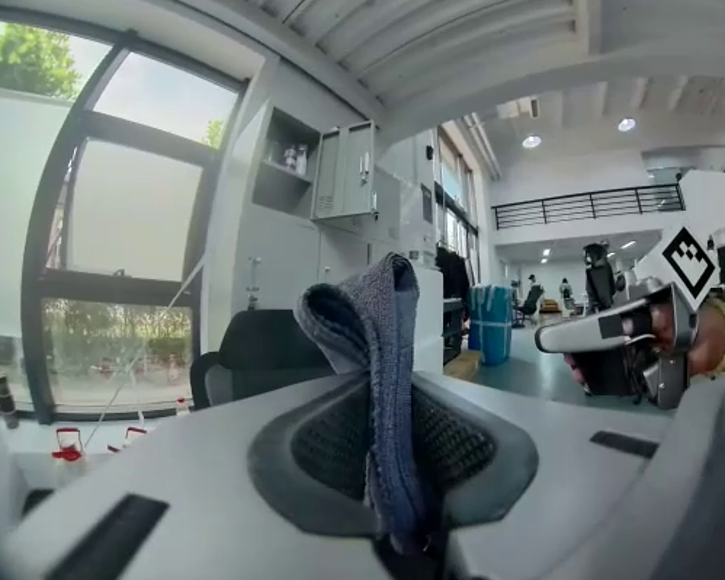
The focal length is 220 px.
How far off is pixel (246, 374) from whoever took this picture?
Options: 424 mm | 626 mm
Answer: 626 mm
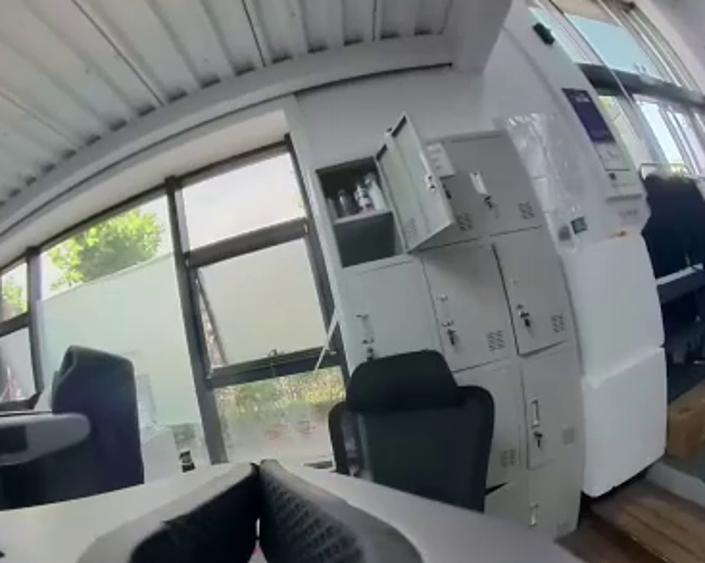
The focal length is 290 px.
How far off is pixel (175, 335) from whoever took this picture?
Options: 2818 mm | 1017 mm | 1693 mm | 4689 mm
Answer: 1693 mm
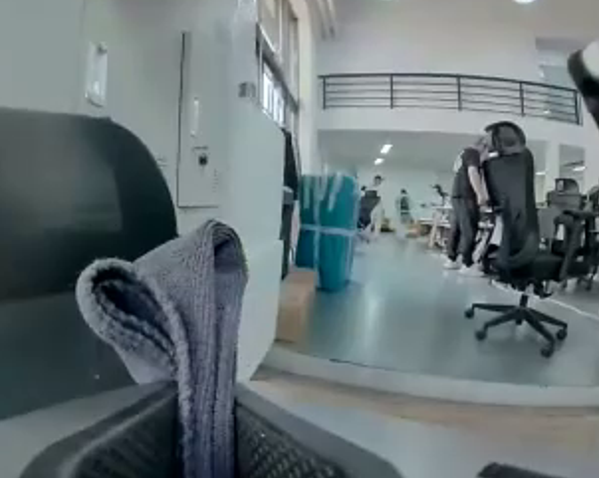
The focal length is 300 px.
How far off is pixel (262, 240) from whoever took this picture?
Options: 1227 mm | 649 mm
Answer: 1227 mm
